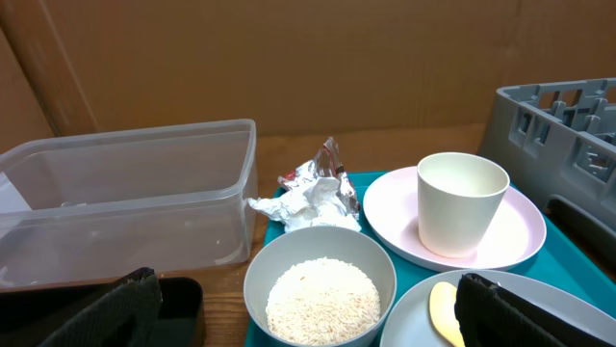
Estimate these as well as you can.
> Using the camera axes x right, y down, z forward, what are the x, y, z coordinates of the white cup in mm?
(156, 8, 315)
